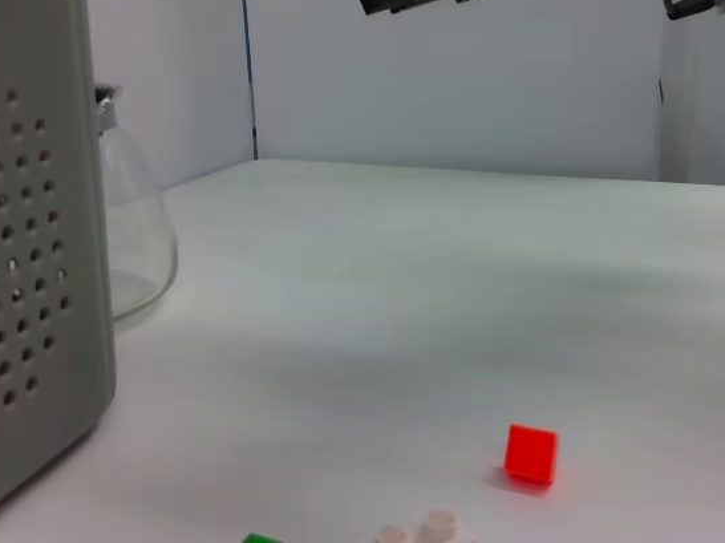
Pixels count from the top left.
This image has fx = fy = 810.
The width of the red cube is 16 millimetres.
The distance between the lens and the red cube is 275 millimetres.
